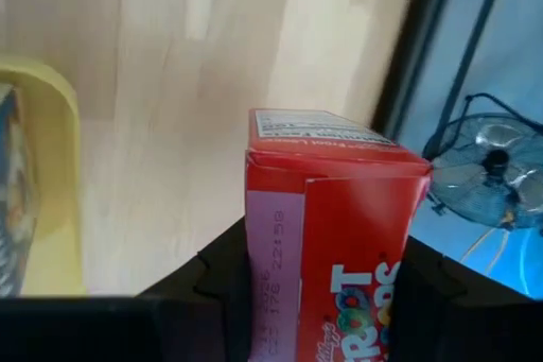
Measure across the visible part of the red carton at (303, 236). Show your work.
Actual size ≈ 3.4 cm
Opposite edges: (248, 236), (406, 236)
Apparent size = 406 - 248 = 158 px
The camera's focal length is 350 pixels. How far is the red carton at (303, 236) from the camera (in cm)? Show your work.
Distance from the camera = focal length × actual size / apparent size = 350 × 3.4 / 158 = 7.5 cm
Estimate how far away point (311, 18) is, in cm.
22.5
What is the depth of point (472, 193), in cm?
135.1
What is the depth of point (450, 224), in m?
2.093
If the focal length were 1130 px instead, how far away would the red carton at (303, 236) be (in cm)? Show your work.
Distance from the camera = focal length × actual size / apparent size = 1130 × 3.4 / 158 = 24.3 cm
